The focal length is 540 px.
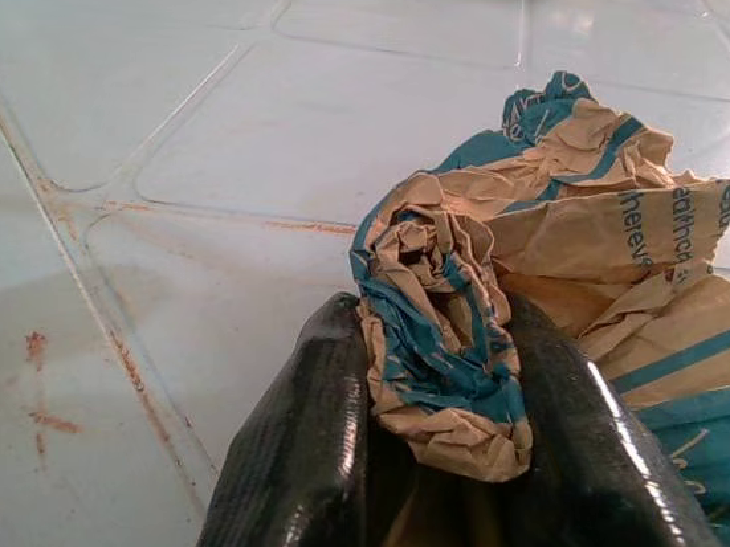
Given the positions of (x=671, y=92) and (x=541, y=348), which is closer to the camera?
(x=541, y=348)

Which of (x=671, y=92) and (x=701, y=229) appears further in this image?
(x=671, y=92)

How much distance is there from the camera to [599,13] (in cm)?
27.1

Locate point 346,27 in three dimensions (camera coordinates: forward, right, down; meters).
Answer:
(0.221, -0.008, -0.101)

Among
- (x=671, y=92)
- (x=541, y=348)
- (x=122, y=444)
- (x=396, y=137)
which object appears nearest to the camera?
(x=541, y=348)

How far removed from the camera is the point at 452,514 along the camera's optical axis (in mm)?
73

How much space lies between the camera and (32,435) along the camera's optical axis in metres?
0.095

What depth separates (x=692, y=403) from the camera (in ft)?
0.287

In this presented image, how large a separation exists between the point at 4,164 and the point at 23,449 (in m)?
0.087

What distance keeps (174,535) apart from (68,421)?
1.18 inches

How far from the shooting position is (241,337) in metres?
0.112

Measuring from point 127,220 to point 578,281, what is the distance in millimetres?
105

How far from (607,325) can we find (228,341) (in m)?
0.074

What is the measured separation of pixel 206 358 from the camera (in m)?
0.108

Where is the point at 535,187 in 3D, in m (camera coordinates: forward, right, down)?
(0.111, 0.036, -0.018)

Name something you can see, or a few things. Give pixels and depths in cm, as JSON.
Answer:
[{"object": "wrapper", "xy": [575, 231], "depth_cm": 9.5}]

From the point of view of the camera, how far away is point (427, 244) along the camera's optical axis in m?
0.085

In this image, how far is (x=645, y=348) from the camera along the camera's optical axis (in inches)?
3.74
